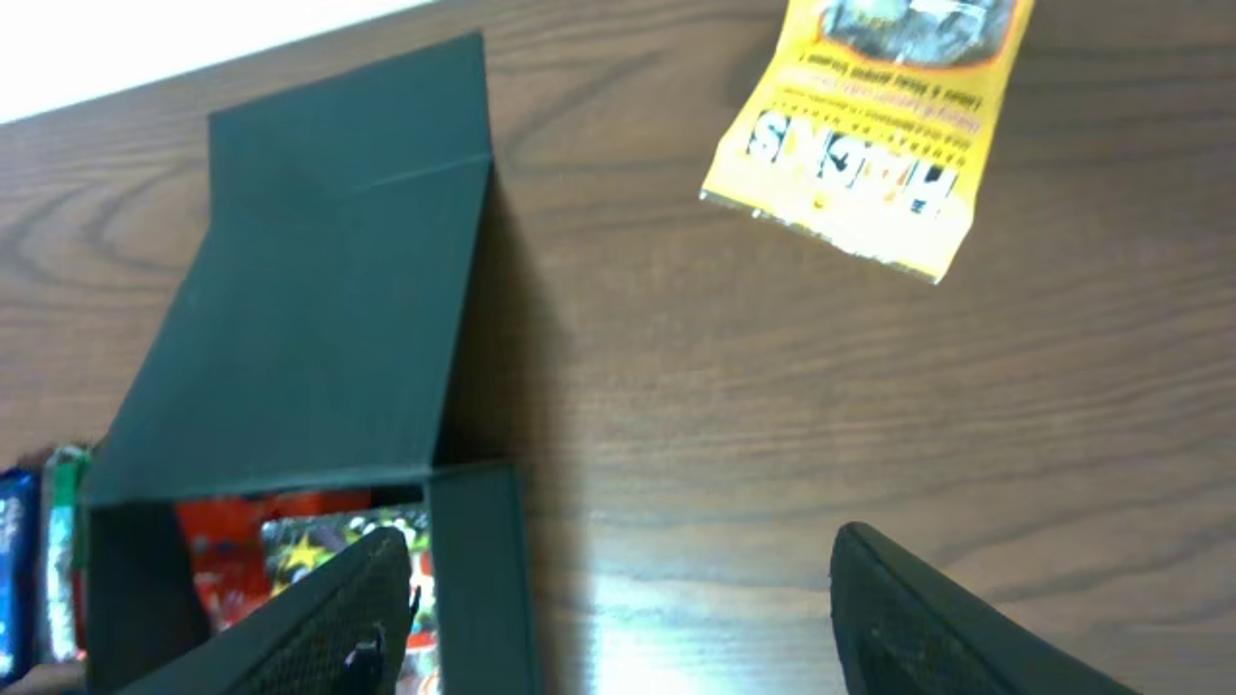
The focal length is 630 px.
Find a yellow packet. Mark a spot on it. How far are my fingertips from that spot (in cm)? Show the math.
Where the fingertips would meet: pixel (610, 574), depth ≈ 9.5 cm
Yellow packet: pixel (856, 143), depth ≈ 27.1 cm
Forward = object depth - fingertip depth = 27.1 - 9.5 = 17.6 cm
Right of the fingertips ≈ 10.6 cm
Down from the fingertips ≈ -12.2 cm
Total distance = sqrt(forward^2 + right^2 + down^2) = sqrt(17.6^2 + 10.6^2 + (-12.2)^2) = 23.9 cm
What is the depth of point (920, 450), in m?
0.274
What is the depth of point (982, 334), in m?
0.271
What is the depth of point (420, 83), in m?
0.366
